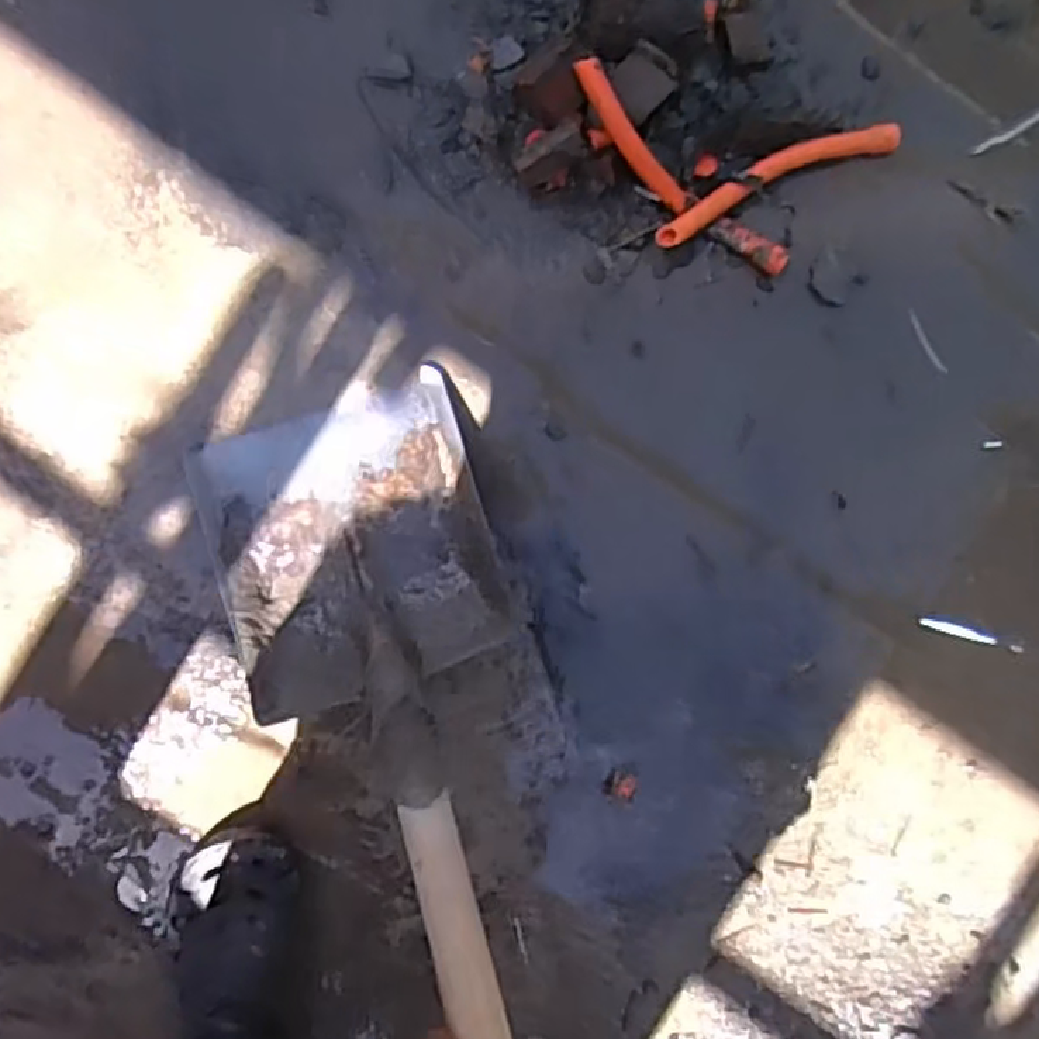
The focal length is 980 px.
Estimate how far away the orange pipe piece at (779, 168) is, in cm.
88.4
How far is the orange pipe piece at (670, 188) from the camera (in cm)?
87.8
